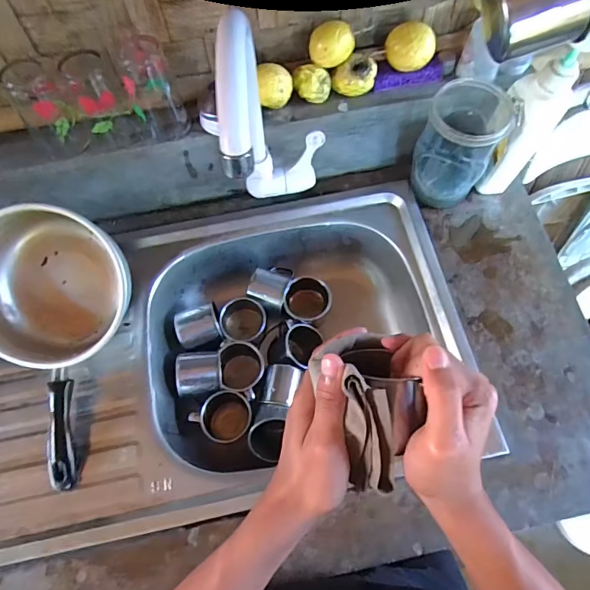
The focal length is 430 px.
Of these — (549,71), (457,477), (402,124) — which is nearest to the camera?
(457,477)

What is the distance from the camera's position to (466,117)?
583 mm

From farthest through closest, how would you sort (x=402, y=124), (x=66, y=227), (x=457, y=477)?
(x=402, y=124)
(x=66, y=227)
(x=457, y=477)

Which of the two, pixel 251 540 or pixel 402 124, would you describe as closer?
pixel 251 540

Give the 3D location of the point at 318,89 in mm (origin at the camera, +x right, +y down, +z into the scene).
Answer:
(30, -262, 547)

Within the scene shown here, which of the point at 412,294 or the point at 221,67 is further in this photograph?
the point at 412,294

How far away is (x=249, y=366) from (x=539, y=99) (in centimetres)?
52.1

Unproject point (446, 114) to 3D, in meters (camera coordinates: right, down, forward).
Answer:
(0.208, -0.248, 0.587)

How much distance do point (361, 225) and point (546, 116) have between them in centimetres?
26.2

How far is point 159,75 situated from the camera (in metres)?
0.51

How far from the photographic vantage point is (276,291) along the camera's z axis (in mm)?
673

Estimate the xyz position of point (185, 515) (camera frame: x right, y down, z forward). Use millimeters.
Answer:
(-126, 253, 493)

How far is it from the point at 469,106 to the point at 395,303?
29.3 cm

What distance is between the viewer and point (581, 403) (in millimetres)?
531

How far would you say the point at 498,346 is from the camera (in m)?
0.56

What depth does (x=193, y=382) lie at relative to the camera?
60.0 cm

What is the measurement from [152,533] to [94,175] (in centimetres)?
45.3

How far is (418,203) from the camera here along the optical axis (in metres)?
0.63

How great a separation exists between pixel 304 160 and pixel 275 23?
168mm

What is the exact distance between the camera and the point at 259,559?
299mm

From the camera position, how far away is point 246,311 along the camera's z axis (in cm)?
69.4

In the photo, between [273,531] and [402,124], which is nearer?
[273,531]

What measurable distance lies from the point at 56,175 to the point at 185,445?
1.292 ft
